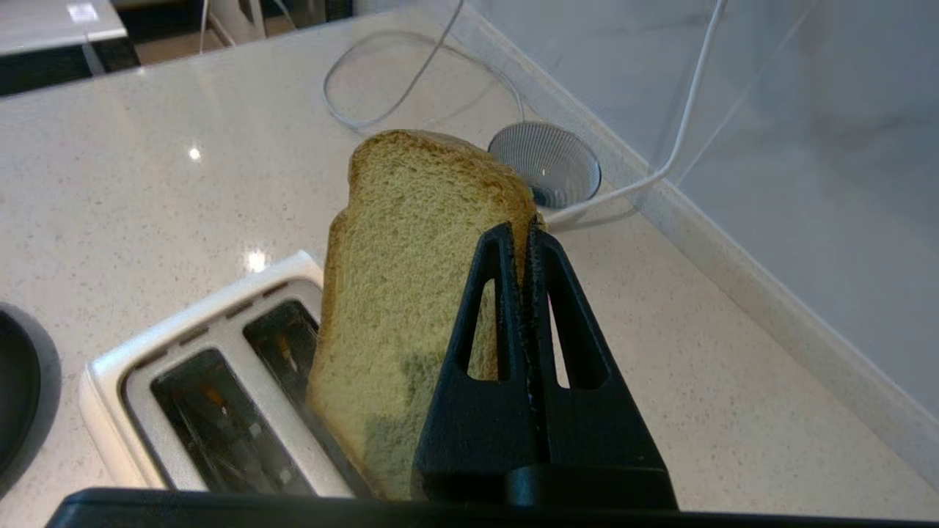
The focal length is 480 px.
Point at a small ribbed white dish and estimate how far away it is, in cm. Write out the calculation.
Location: (545, 163)
Opposite edges: (514, 123), (587, 201)
Size in the image = sqrt((587 - 514)**2 + (201 - 123)**2) = 107 px
True size ~ 11.0 cm
Distance = focal length * true size / size in the image = 480 * 11.0 / 107 = 49.3 cm
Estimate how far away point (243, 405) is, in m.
0.20
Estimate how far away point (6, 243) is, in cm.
37.8
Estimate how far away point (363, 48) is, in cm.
61.3
